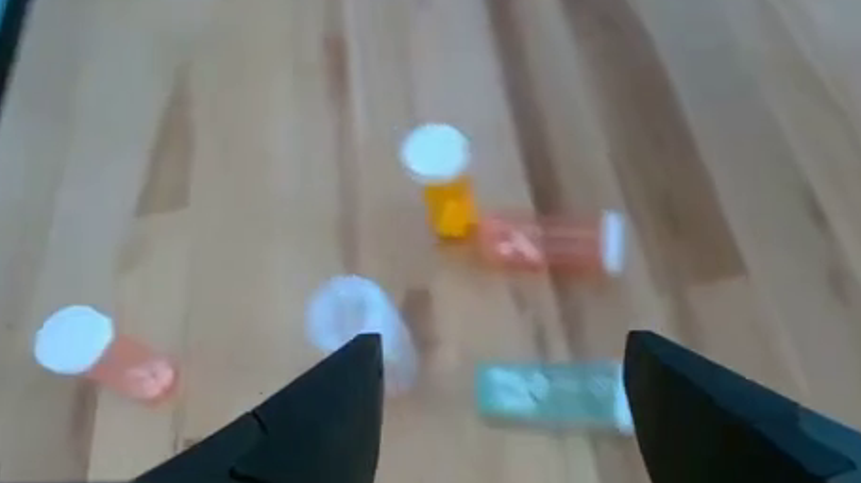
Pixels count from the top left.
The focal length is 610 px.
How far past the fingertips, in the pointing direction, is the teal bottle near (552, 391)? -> 12.6 cm.
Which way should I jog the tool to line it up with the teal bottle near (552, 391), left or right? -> Right, as far as I can tell.
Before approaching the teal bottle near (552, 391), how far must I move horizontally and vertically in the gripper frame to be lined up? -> Move 3.0 cm right and 9.1 cm down.
